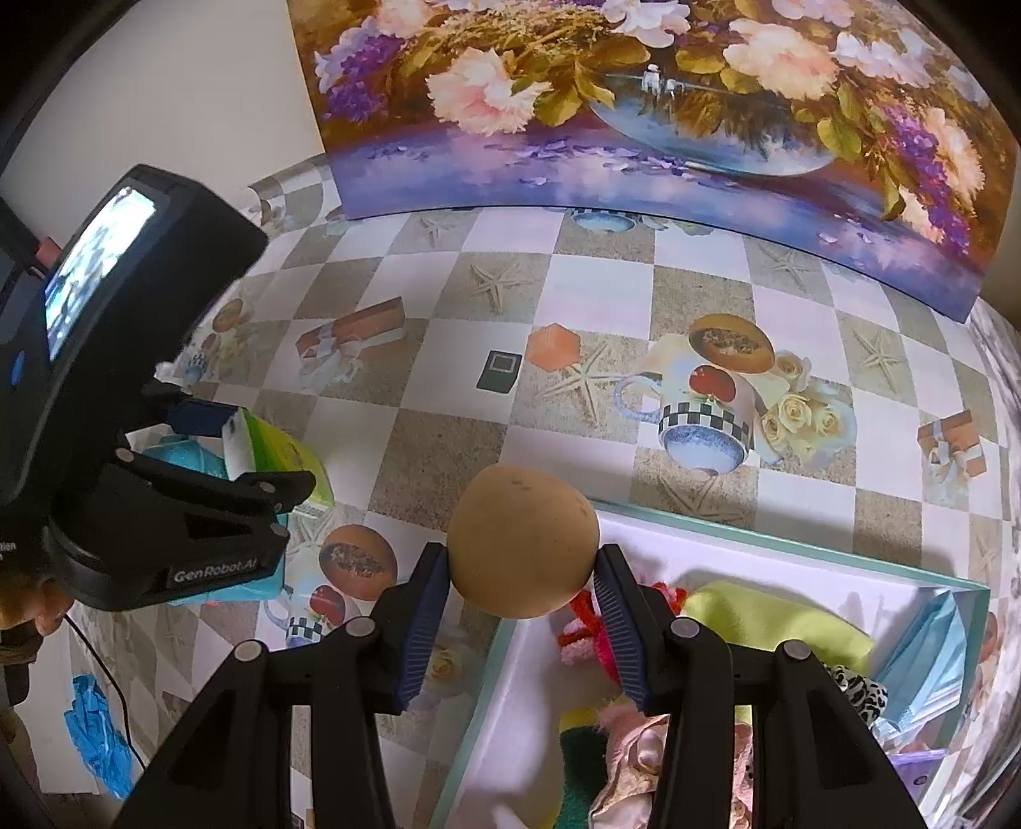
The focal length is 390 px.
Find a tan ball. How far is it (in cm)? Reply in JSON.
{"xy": [522, 536], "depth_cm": 11.3}
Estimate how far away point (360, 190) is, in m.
0.269
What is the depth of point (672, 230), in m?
0.229
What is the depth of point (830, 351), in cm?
18.0
